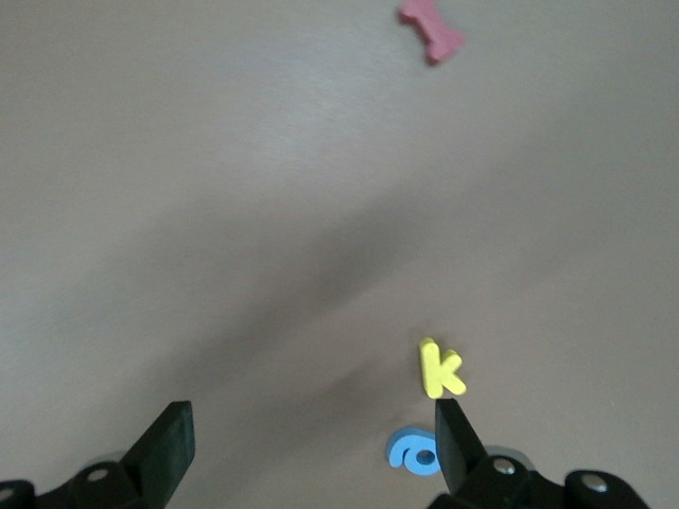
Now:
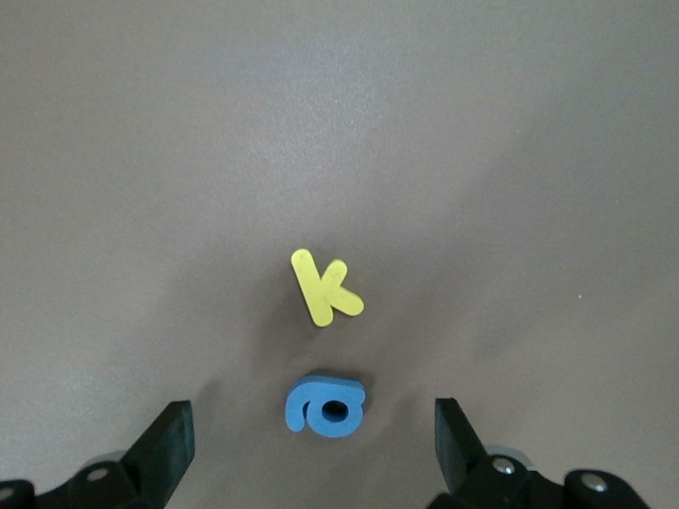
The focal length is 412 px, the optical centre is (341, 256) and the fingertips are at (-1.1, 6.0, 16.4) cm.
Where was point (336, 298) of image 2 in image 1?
[447, 380]
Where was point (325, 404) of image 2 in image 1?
[420, 451]
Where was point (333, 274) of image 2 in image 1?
[450, 363]
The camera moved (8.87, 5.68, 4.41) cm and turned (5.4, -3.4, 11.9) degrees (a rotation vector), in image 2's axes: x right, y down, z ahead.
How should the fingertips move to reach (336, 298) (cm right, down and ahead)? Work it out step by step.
Match in image 1: (447, 380)
Lens distortion: small
Corrected for the turn = (447, 380) rotated by (-5.4, 3.4, -11.9) degrees = (506, 398)
Disparity in x = 506 - 336 = 170 px
Pixels from centre = 506 - 341 = 165 px
Depth = (focal length · move right - pixels from centre · move ahead) / disparity = (412 · 8.87 - 165 · 4.41) / 170 = (3654.44 - 727.65) / 170 = 2926.79 / 170 = 17.2 cm
Right of the camera = (x - centre x) · depth / focal length = (336 - 341) · 17.2 / 412 = -0.2 cm
Down from the camera = (y - centre y) · depth / focal length = (298 - 256) · 17.2 / 412 = 1.8 cm
Offset = (right, down, depth) - fingertips = (-0.2, 1.8, 17.2) - (-1.1, 6.0, 16.4) = (0.9, -4.2, 0.8) cm
Between the fingers? no
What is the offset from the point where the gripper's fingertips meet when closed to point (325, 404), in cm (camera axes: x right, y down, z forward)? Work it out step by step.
Match in image 1: (420, 451)
Lens distortion: small
Corrected for the turn = (420, 451) rotated by (-5.4, 3.4, -11.9) degrees = (496, 479)
Disparity in x = 496 - 325 = 171 px
Pixels from centre = 496 - 341 = 155 px
Depth = (focal length · move right - pixels from centre · move ahead) / disparity = (412 · 8.87 - 155 · 4.41) / 171 = (3654.44 - 683.55) / 171 = 2970.89 / 171 = 17.4 cm
Right of the camera = (x - centre x) · depth / focal length = (325 - 341) · 17.4 / 412 = -0.7 cm
Down from the camera = (y - centre y) · depth / focal length = (404 - 256) · 17.4 / 412 = 6.3 cm
Offset = (right, down, depth) - fingertips = (-0.7, 6.3, 17.4) - (-1.1, 6.0, 16.4) = (0.4, 0.3, 1.0) cm
Between the fingers? maybe
